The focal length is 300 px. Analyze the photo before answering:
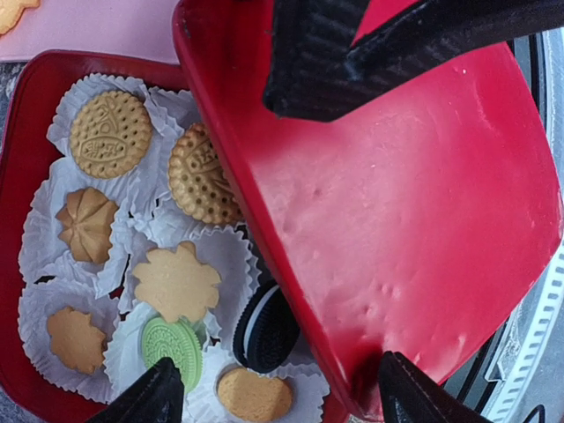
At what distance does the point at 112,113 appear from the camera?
0.445ft

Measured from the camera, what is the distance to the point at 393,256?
0.305ft

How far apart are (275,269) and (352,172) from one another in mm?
38

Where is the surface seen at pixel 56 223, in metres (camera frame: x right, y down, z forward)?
(-0.125, 0.006, 0.142)

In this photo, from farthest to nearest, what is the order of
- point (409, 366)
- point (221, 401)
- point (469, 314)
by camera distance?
point (221, 401)
point (469, 314)
point (409, 366)

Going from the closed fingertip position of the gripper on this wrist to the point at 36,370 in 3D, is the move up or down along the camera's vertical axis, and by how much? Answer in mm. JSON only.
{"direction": "down", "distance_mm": 45}

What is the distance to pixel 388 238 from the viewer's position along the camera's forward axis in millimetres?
93

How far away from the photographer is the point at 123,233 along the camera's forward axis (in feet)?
0.440

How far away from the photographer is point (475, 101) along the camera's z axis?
0.106 metres

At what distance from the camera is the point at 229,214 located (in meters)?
0.134

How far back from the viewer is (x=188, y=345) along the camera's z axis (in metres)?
0.132

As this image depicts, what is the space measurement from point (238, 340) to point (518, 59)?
0.264 metres

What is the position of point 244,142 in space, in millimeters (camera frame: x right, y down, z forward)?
(-8, -20, 83)

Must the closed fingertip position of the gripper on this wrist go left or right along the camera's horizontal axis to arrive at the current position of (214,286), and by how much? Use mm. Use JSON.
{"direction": "left", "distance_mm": 30}

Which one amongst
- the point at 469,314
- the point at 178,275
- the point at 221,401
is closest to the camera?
the point at 469,314

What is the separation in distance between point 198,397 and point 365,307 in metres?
0.119

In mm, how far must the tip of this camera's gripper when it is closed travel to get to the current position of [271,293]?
38

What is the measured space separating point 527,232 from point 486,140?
4.9cm

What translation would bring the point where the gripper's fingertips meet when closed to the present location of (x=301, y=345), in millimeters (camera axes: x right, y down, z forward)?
(12, 15, 54)

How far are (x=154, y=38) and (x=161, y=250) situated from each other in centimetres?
12.0

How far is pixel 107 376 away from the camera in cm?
14.3

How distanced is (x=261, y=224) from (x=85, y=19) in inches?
7.18

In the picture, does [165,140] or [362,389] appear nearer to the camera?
[362,389]

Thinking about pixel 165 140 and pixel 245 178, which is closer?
pixel 245 178

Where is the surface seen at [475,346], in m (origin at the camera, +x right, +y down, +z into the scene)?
(0.085, 0.057, 0.100)

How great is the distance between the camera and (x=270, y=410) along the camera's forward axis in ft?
0.503
